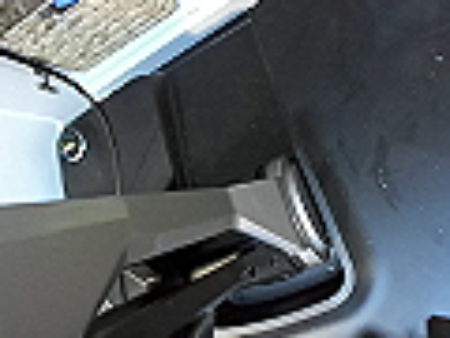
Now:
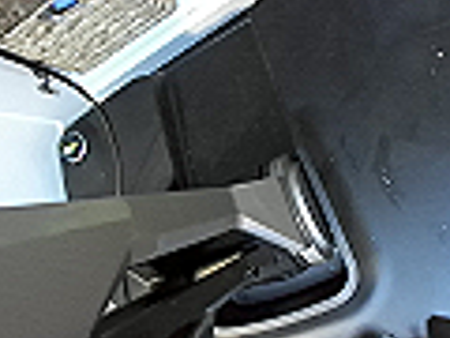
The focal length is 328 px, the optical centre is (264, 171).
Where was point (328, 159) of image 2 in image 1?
[324, 159]
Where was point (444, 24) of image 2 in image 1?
[443, 28]
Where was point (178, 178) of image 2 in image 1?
[177, 178]
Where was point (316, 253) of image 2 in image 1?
[313, 253]
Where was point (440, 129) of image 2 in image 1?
[438, 132]
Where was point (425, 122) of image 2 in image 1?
[423, 125]
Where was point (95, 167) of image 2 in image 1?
[95, 166]
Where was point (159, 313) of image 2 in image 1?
[154, 314]
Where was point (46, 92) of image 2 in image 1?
[46, 91]
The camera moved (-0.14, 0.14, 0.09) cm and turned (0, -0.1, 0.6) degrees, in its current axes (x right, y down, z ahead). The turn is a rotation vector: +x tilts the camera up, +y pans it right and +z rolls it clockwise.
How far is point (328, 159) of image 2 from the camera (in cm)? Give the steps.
Same point in image 1: (324, 159)
Lens distortion: small
Without the rotation = (324, 159) rotated by (0, 0.1, -0.6) degrees = (324, 158)
Parallax in x = 324 - 328 = -4 px, too small to triangulate
Depth ≈ 40.0 cm
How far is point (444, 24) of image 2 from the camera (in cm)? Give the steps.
Same point in image 1: (443, 28)
Lens distortion: small
Without the rotation = (443, 28) rotated by (0, 0.1, -0.6) degrees = (442, 26)
Parallax in x = 442 - 444 = -2 px, too small to triangulate
Depth ≈ 37.1 cm
